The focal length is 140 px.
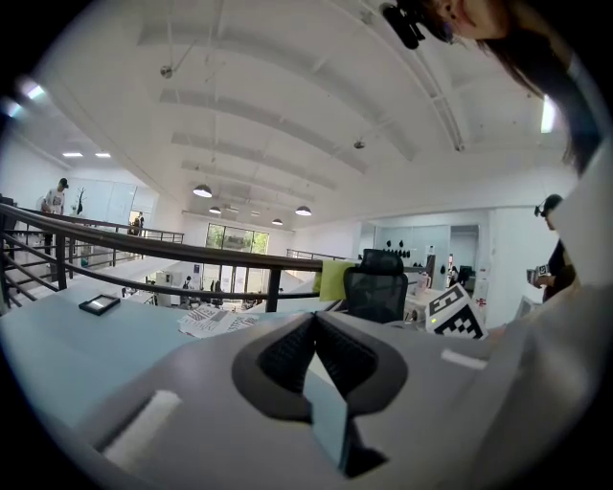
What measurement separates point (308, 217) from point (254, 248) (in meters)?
2.721

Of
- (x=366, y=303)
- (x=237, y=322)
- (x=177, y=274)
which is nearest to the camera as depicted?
(x=237, y=322)

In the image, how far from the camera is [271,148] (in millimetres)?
3545

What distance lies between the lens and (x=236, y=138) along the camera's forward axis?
3.109 m

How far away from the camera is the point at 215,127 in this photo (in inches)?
101.91

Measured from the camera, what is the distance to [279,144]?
3356 millimetres

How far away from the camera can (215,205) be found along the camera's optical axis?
5.490 m

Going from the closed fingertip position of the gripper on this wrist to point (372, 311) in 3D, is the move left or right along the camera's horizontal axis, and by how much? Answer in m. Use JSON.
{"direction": "right", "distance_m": 0.413}

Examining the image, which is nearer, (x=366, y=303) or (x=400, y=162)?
(x=366, y=303)

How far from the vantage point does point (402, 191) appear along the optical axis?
10.102 ft

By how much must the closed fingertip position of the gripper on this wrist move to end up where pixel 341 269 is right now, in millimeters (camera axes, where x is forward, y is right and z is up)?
(863, 214, -130)

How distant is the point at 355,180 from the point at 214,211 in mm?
5642

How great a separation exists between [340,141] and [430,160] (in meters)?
2.174

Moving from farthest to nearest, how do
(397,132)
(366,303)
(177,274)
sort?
1. (177,274)
2. (397,132)
3. (366,303)

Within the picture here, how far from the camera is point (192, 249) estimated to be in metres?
0.557

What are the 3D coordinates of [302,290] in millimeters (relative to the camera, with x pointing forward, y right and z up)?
(2506, -126, -853)

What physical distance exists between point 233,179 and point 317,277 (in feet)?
16.706

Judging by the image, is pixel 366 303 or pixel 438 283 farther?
pixel 438 283

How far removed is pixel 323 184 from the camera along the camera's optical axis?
4.811m

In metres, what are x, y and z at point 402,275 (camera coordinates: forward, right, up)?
(0.963, 0.701, -0.243)

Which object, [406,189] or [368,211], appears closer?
[406,189]

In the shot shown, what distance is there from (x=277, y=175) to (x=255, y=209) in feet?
7.000

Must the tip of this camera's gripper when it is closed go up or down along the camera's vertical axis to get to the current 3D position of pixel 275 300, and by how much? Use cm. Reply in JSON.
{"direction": "down", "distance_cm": 27.2}

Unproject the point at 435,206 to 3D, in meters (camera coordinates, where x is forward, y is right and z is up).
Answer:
(2.398, 2.618, 0.763)

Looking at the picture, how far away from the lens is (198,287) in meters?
5.150

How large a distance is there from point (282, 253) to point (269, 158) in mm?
3893

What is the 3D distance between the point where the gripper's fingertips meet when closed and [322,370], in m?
0.358
